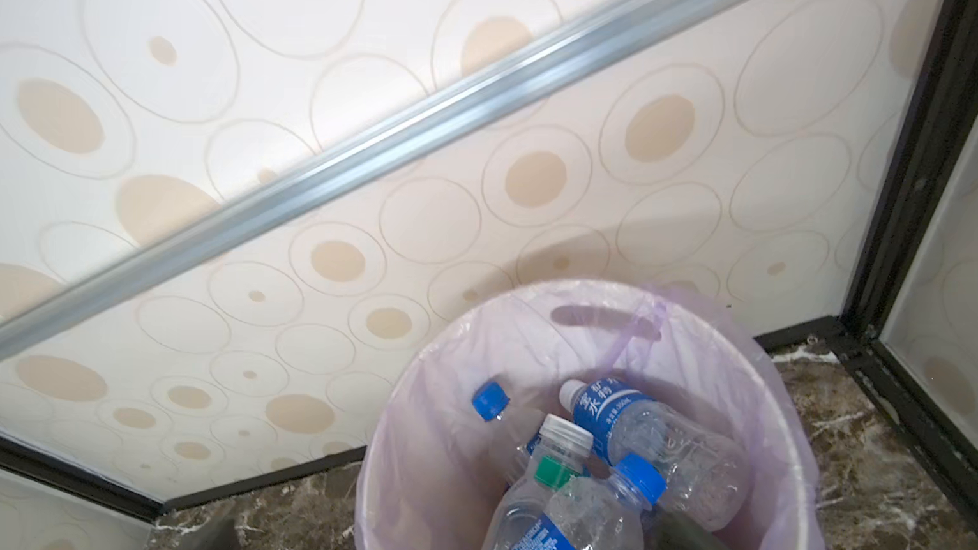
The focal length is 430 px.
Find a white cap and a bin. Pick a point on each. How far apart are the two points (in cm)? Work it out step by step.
White cap: pixel (560, 431), depth ≈ 33.8 cm
Bin: pixel (556, 330), depth ≈ 37.9 cm
Gap across the image ≈ 7.1 cm
Depth gap = 37.9 − 33.8 = 4.1 cm
Total distance = √(gap across the image² + depth gap²) = √(7.1² + 4.1²) = 8.2 cm
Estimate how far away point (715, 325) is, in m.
0.268
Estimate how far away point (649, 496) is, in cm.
27.4
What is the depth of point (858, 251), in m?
0.478
